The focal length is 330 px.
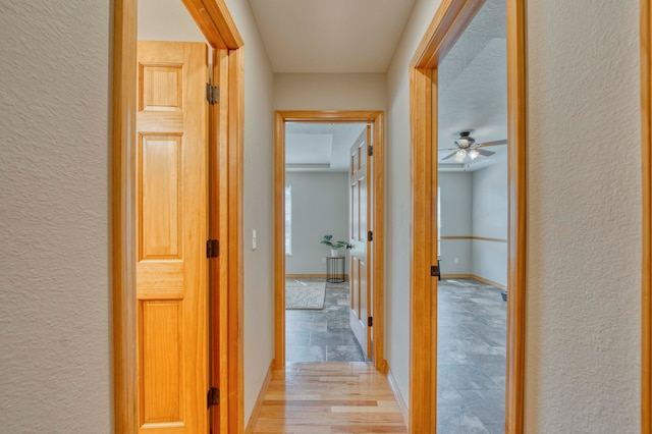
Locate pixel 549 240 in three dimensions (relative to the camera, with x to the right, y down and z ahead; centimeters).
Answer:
(52, 6, 76)

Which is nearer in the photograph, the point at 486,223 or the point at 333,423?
the point at 333,423

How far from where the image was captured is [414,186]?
189 cm

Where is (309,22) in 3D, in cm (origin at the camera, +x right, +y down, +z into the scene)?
(-11, -127, 213)

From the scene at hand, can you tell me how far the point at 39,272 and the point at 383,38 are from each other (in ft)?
7.87

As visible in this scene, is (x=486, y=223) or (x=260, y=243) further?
(x=486, y=223)

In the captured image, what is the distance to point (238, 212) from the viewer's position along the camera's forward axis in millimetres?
1701

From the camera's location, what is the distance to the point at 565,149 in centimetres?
71

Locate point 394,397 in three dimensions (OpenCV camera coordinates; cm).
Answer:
(48, 127, 229)

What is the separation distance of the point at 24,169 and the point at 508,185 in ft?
3.41

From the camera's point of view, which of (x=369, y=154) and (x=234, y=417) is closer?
(x=234, y=417)

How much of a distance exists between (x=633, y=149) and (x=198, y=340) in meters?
1.75

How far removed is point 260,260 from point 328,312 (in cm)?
266

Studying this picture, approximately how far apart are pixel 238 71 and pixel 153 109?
18.8 inches

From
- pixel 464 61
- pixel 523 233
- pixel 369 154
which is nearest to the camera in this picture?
pixel 523 233

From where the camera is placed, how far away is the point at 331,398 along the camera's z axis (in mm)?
2307

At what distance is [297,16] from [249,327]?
1954 mm

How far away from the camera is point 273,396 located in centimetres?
235

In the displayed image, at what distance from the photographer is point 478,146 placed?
13.8 feet

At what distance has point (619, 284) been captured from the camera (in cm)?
59

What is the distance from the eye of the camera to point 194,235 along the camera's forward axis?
1627 mm

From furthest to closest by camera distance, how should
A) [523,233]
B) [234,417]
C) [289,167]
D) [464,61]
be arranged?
[289,167] > [464,61] > [234,417] > [523,233]

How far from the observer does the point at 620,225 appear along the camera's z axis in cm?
58
